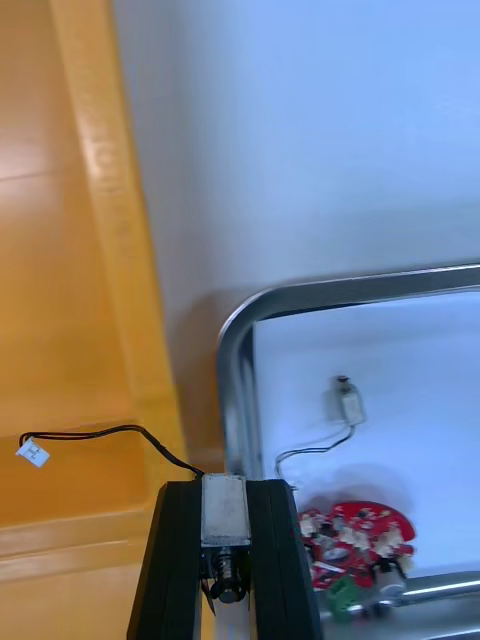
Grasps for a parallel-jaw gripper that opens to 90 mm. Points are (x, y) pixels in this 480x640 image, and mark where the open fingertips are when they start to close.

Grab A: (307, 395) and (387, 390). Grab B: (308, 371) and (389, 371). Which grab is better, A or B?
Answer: A

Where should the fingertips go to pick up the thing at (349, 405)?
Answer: [[318, 401], [374, 390]]

